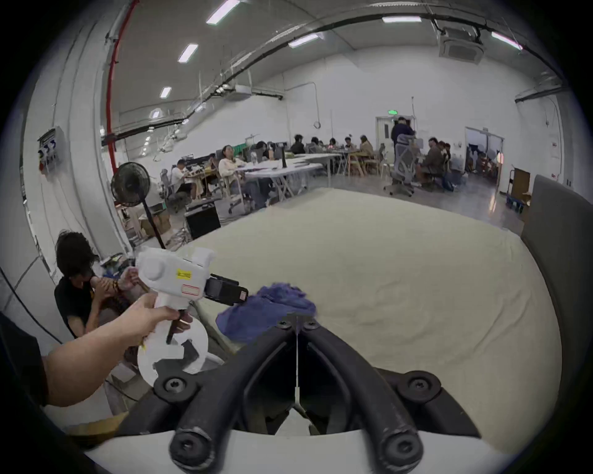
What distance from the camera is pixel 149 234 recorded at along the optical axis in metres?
2.434

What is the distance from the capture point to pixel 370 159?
4875 mm

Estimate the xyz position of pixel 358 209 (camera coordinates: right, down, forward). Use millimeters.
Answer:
(419, -187, 1138)

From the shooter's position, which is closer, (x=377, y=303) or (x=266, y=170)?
(x=377, y=303)

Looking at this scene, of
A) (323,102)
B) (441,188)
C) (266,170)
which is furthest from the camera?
(323,102)

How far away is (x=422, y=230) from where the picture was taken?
80.2cm

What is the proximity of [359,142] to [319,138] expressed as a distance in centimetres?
194.5

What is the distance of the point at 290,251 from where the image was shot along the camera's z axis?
771 millimetres

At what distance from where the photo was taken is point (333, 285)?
56.4cm

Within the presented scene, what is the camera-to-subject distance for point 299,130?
25.207ft

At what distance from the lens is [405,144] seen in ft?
8.553

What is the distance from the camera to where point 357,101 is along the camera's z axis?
17.749 feet

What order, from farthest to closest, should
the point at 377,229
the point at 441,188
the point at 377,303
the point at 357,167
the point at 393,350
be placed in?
the point at 357,167 → the point at 441,188 → the point at 377,229 → the point at 377,303 → the point at 393,350

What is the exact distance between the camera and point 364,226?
0.910 metres

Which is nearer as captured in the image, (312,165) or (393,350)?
(393,350)

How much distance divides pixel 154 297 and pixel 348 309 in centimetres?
48.1

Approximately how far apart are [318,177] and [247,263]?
4.750m

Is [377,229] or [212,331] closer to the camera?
[212,331]

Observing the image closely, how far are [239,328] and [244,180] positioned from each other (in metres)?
2.558

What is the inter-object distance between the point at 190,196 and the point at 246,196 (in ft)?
6.117

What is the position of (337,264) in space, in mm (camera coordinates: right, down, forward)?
(157, 104, 663)

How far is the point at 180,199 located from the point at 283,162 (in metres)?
3.374

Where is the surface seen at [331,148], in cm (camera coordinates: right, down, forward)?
(111.5, -280.5, 506.2)
